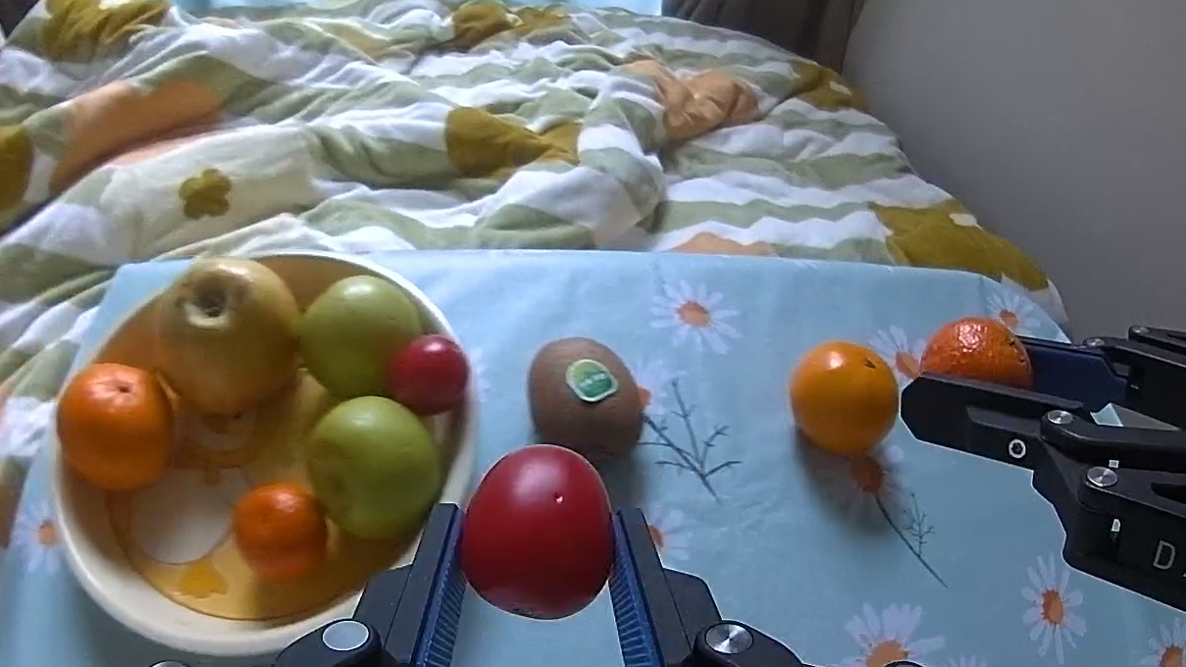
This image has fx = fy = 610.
If pixel size alone were used to judge real size, would that method underestimate or overestimate the kiwi relative to the small red fruit at (540, 520)?
underestimate
With fake shallow focus locked on the nearest part of the scene, which of the small red fruit at (540, 520) or the kiwi would look softer?
the kiwi
If you read the image row by row starting at the top edge, which of the small red fruit at (540, 520) or the kiwi comes up first?
the kiwi
